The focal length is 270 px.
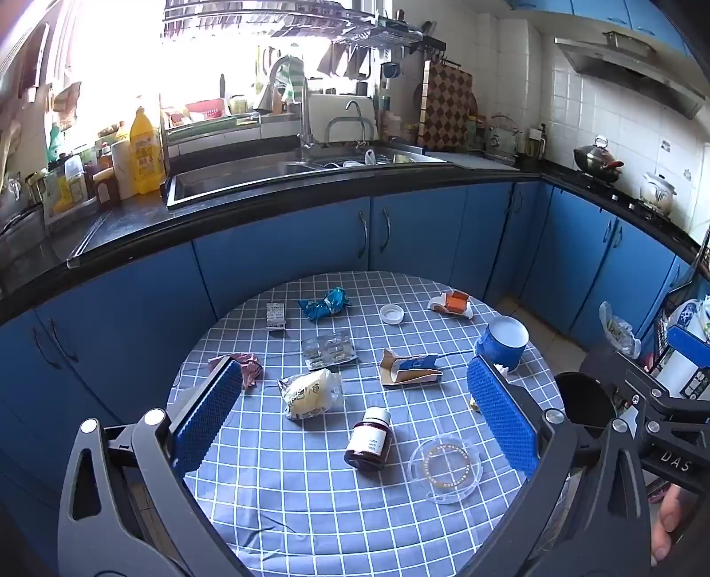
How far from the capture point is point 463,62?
1.066 metres

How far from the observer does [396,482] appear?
23.6 centimetres

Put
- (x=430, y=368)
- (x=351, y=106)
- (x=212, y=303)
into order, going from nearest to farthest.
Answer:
(x=430, y=368) < (x=212, y=303) < (x=351, y=106)

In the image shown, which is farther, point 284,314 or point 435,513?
point 284,314

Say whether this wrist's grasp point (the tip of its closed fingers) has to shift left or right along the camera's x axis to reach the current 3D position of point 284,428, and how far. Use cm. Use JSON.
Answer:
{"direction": "left", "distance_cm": 8.3}

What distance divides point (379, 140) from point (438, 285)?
2.457 feet

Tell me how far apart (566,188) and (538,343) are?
79.0 centimetres

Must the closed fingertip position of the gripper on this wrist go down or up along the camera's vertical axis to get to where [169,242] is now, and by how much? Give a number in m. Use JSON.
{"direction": "up", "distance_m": 0.106}

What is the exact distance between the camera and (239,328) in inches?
16.57

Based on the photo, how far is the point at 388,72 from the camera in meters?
0.843

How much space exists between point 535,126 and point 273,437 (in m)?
1.974

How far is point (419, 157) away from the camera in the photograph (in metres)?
0.832

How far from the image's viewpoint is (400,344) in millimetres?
404

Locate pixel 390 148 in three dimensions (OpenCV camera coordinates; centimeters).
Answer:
(13.9, -53.6, 96.5)

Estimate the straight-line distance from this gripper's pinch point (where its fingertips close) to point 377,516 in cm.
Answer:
21.2

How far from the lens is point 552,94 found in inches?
42.61

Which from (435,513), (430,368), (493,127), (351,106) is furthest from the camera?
(493,127)

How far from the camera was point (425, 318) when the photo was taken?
1.492 feet

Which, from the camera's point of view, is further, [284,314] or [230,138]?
[230,138]

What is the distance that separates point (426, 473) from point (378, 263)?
50.1 cm

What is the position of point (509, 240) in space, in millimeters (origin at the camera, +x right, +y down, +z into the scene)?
(699, -208, 1090)

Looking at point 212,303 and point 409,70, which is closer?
point 212,303

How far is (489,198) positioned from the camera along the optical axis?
0.837 meters

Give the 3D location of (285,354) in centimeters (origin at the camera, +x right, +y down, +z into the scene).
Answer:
(-10.1, 9.9, 38.2)

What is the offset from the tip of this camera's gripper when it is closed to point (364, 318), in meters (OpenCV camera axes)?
(0.017, 0.019, 0.321)

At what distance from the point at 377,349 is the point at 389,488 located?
20.5 cm

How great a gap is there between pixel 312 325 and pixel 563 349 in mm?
1383
